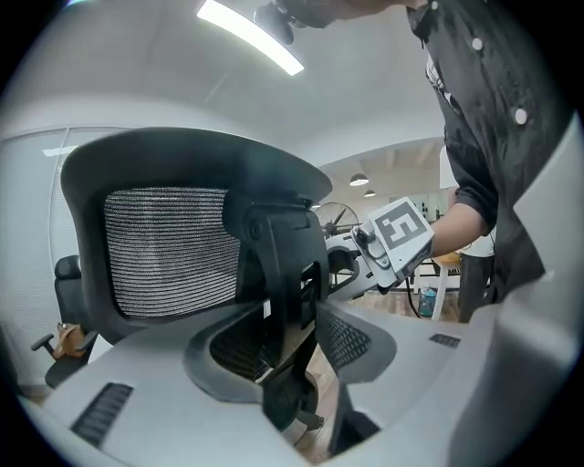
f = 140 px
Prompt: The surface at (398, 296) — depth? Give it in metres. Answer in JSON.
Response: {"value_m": 1.52}

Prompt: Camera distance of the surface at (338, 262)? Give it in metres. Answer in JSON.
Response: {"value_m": 0.21}

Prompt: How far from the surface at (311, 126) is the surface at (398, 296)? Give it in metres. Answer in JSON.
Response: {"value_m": 3.04}

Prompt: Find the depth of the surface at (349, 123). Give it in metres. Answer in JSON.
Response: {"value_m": 1.76}

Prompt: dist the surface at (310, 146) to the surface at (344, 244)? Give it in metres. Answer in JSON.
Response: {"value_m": 2.49}

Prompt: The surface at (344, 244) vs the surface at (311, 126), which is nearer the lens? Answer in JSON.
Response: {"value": "surface at (344, 244)"}

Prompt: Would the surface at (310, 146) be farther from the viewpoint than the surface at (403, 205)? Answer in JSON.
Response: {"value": true}

